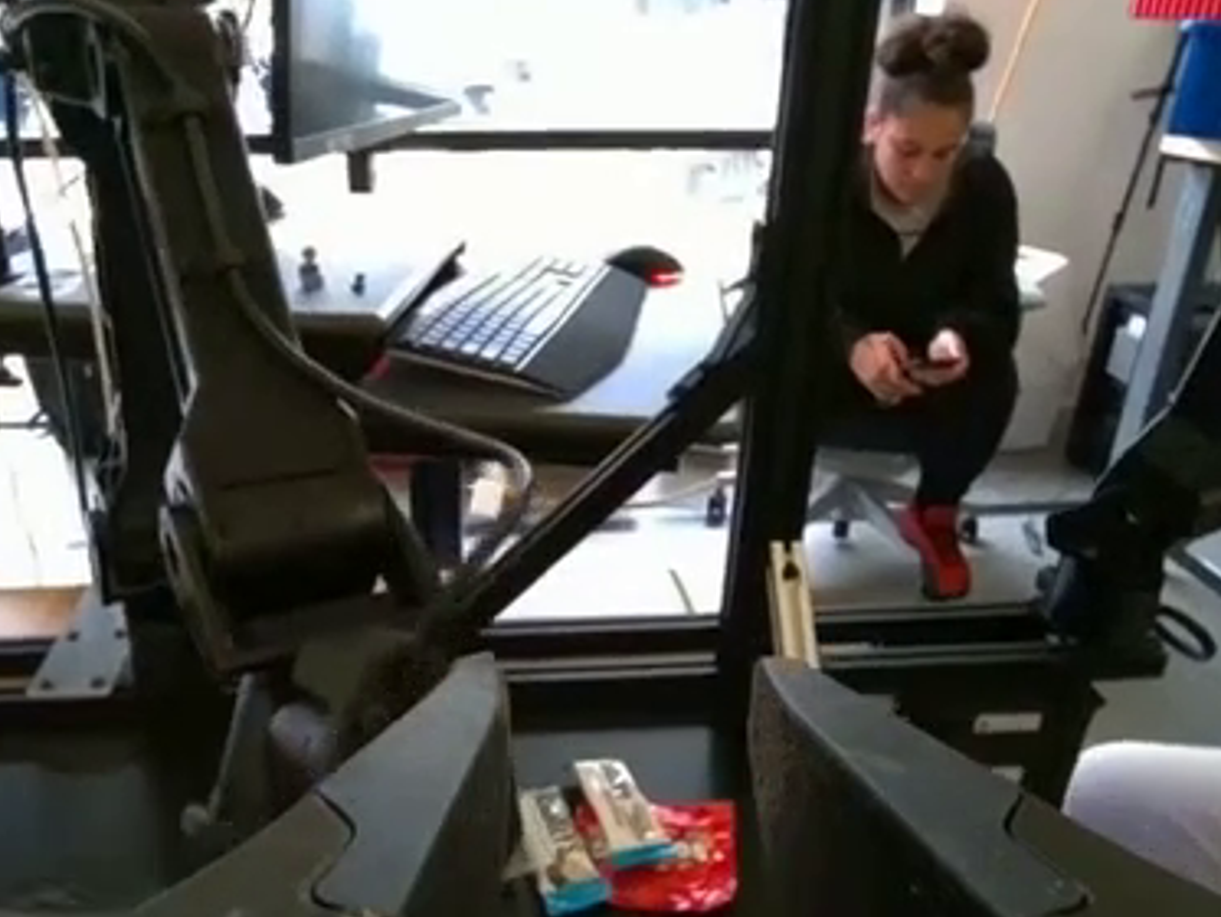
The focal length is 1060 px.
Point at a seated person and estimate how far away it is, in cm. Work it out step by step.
Pixel: (924, 230)
Edge pixels: (912, 543), (936, 13)
Size in the image = sqrt((936 - 912)^2 + (543 - 13)^2) = 531 px
Real size: about 110.2 cm
Depth = focal length * real size / size in the image = 1060 * 110.2 / 531 = 220.0 cm
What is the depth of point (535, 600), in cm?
77.2
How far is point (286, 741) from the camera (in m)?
0.310
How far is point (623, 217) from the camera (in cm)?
329.9
